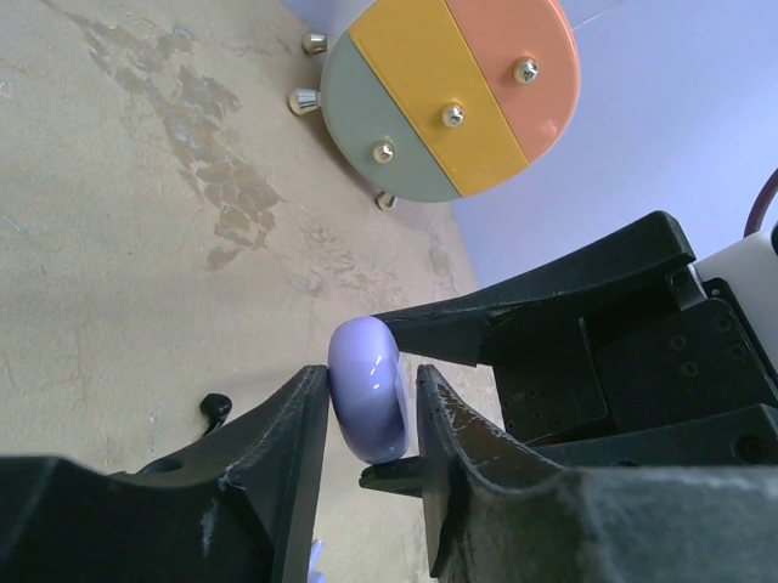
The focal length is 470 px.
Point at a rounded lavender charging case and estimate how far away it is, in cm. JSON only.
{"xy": [368, 391], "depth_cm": 13.7}
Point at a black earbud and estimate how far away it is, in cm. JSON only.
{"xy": [216, 406], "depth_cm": 26.1}
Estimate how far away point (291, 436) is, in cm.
9.0
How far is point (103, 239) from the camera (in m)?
0.245
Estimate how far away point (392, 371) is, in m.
0.143
